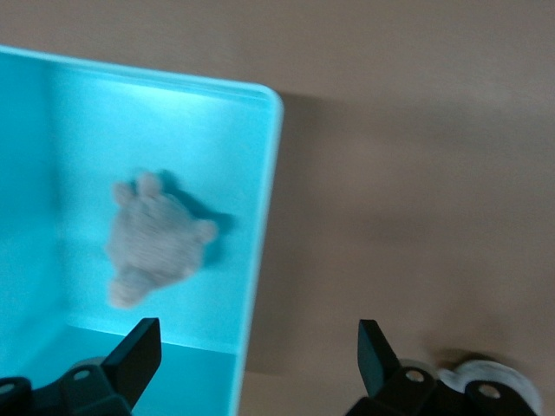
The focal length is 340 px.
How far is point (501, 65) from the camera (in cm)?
28.7
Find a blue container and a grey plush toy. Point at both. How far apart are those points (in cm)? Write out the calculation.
Blue container: pixel (83, 123), depth ≈ 32.2 cm
Grey plush toy: pixel (154, 249), depth ≈ 30.3 cm
Difference across the image ≈ 14.1 cm
Depth difference = 32.2 - 30.3 = 1.9 cm
Distance = sqrt(difference across the image^2 + depth difference^2) = sqrt(14.1^2 + 1.9^2) = 14.2 cm
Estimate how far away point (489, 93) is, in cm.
29.5
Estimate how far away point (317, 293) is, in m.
0.373
